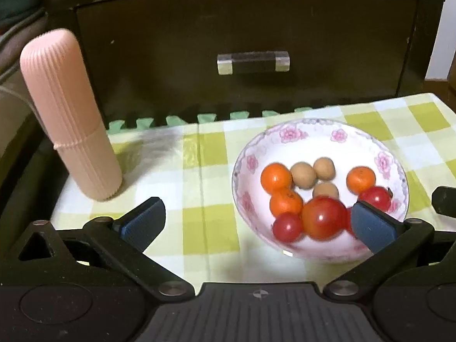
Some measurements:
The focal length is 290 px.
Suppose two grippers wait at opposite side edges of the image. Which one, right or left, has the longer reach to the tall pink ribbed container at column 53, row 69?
right
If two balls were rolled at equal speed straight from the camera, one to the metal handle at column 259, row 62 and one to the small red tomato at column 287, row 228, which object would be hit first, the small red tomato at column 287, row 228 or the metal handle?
the small red tomato
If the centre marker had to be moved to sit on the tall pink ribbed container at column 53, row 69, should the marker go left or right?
left
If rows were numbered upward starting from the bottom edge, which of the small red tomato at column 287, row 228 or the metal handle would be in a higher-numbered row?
the metal handle
